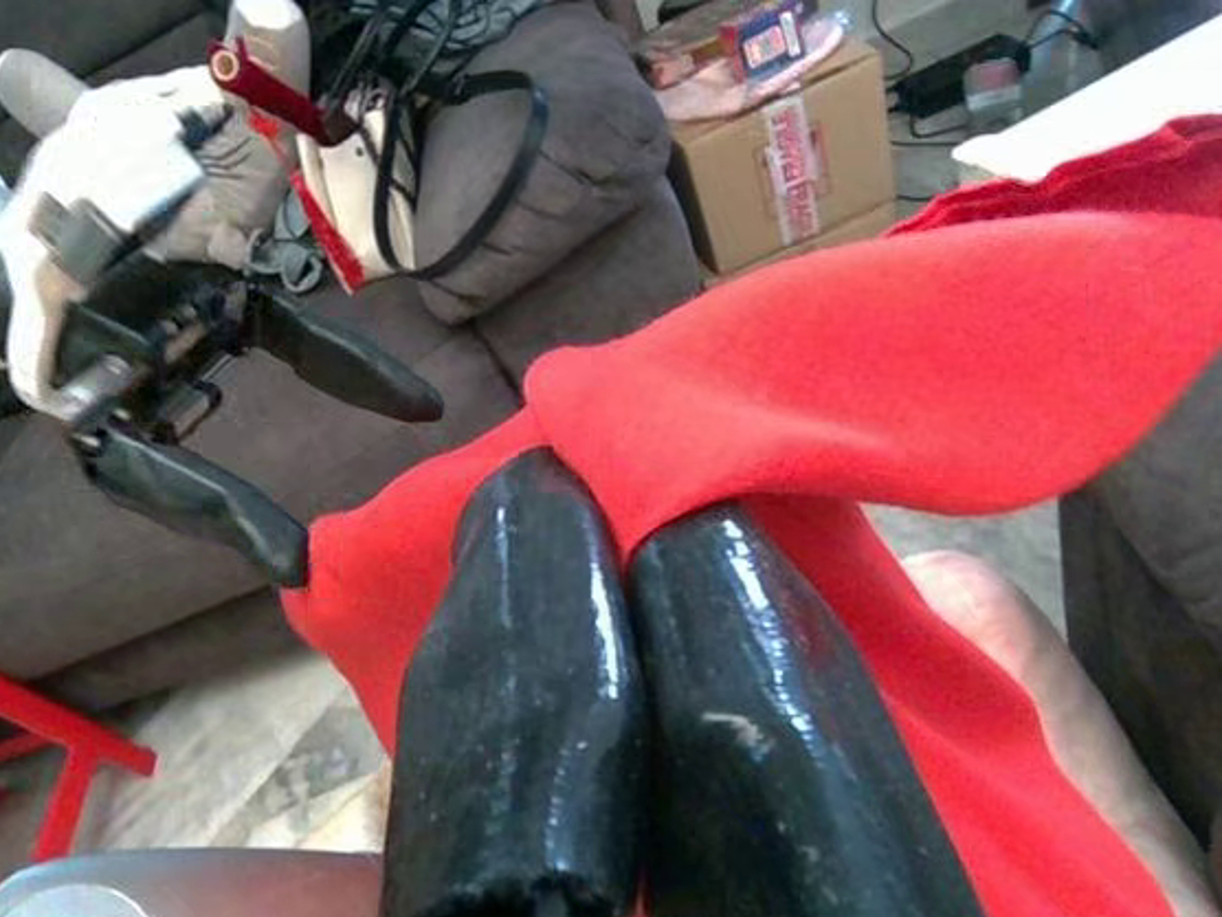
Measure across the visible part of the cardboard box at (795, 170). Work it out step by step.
Real span ≈ 16.4 cm
Edges: (764, 103), (823, 231)
Apparent span = √((823 − 764)² + (231 − 103)²) = 141 px
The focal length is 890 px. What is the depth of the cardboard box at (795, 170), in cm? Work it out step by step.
Depth = focal length × real span ÷ apparent span = 890 × 16.4 ÷ 141 = 103.5 cm
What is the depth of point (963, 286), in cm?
8.3
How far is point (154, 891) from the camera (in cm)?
29.2
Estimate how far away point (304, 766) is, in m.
1.34
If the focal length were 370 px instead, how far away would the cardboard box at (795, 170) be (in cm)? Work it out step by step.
Depth = focal length × real span ÷ apparent span = 370 × 16.4 ÷ 141 = 43.0 cm
